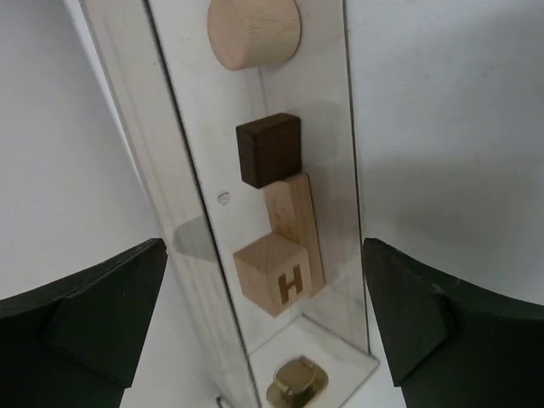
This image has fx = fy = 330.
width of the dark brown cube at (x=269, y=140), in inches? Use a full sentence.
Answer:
In reality, the dark brown cube at (x=269, y=140) is 1.3 inches wide.
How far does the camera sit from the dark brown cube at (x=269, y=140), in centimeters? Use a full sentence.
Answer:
In camera coordinates, the dark brown cube at (x=269, y=140) has a depth of 16.2 centimeters.
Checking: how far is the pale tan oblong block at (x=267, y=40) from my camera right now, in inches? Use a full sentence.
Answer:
In this image, the depth of the pale tan oblong block at (x=267, y=40) is roughly 5.6 inches.
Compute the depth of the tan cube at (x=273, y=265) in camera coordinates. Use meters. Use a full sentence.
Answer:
From the viewpoint of this photo, the tan cube at (x=273, y=265) is 0.177 meters away.
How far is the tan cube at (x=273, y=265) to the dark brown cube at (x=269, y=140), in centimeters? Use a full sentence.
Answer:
distance from the tan cube at (x=273, y=265) to the dark brown cube at (x=269, y=140) is roughly 6.5 centimeters
